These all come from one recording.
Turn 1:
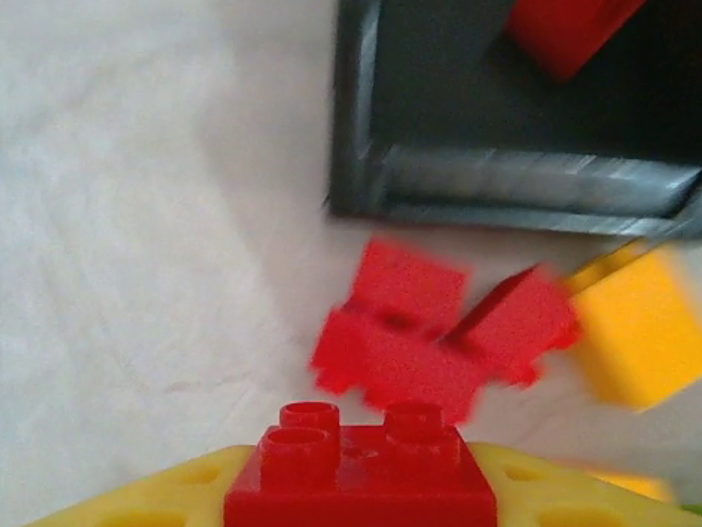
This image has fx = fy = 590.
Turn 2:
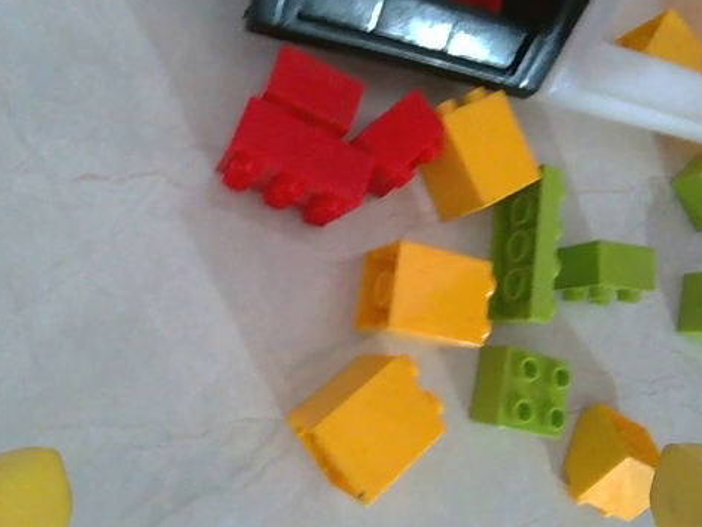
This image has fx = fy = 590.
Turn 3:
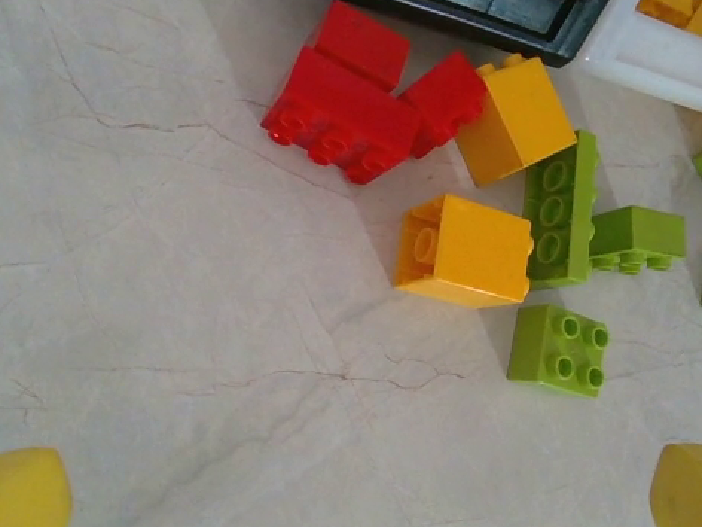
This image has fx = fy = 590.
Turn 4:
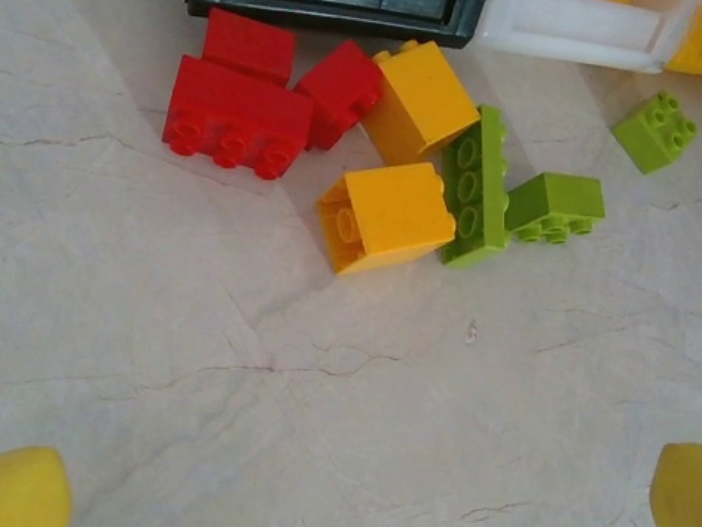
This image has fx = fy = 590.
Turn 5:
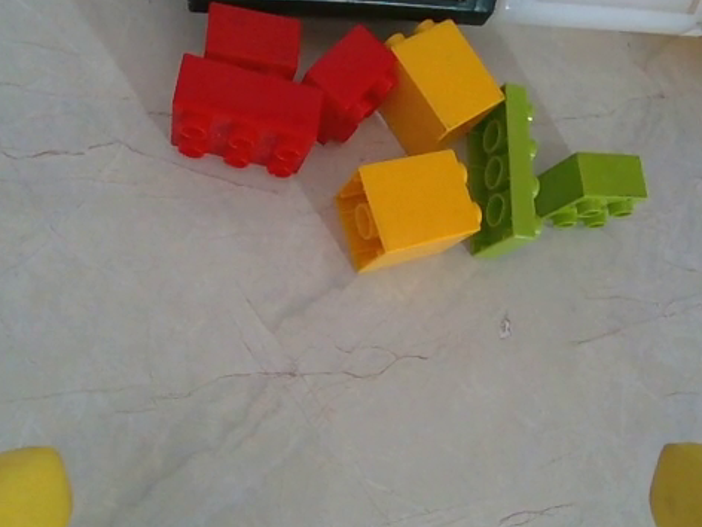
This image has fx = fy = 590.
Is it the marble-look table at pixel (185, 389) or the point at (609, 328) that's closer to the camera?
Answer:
the marble-look table at pixel (185, 389)
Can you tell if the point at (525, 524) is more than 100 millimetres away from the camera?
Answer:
yes
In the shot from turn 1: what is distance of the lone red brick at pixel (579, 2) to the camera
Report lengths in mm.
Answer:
194 millimetres
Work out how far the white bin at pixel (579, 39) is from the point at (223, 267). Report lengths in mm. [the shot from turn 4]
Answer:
193 millimetres
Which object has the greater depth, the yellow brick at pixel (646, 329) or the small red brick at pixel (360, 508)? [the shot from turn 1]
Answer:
the yellow brick
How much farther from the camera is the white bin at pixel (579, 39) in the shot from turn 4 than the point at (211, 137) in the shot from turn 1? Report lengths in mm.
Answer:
64 millimetres
